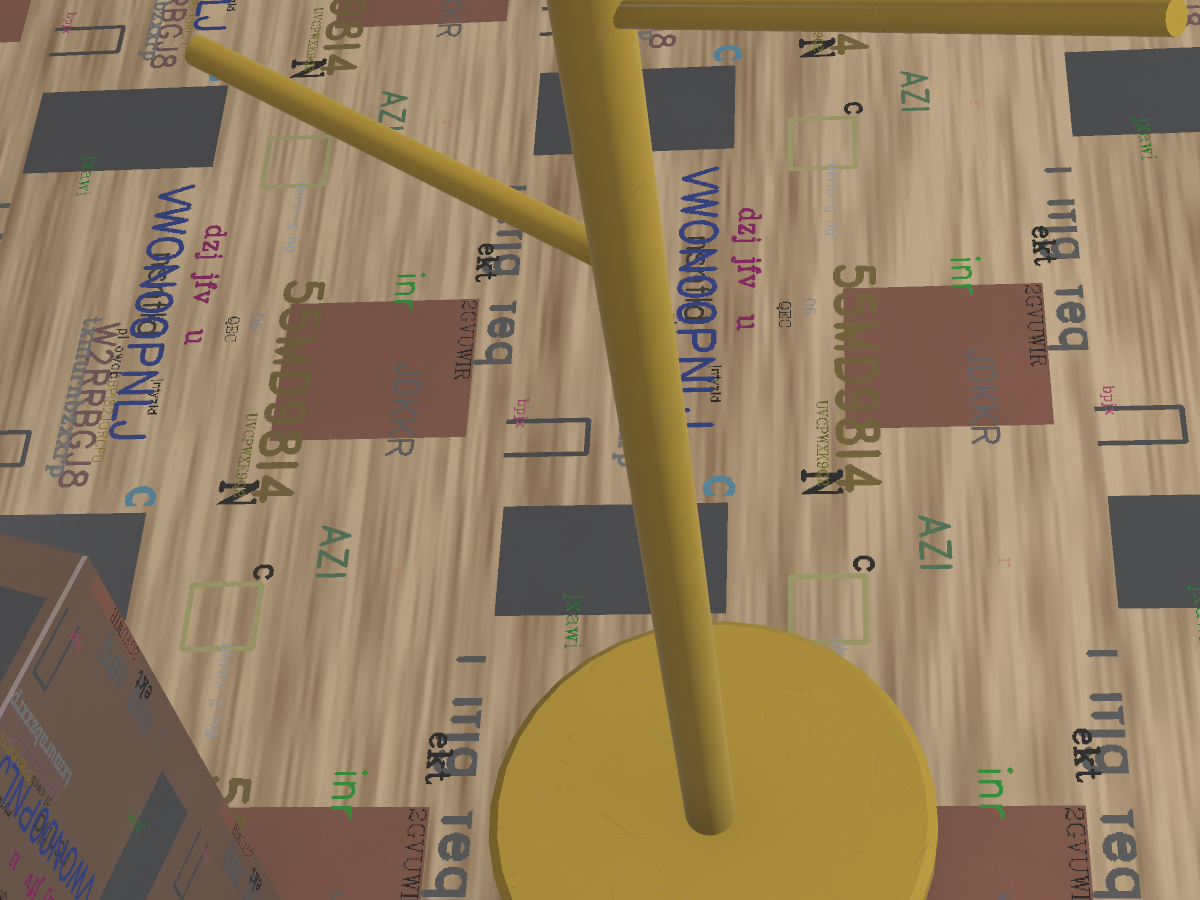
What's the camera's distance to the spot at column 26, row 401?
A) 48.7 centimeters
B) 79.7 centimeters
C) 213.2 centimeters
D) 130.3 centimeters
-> B
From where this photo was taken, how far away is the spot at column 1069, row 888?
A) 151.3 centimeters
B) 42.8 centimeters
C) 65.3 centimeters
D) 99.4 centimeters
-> C
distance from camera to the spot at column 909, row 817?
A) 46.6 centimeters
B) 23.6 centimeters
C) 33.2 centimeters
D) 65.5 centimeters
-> D
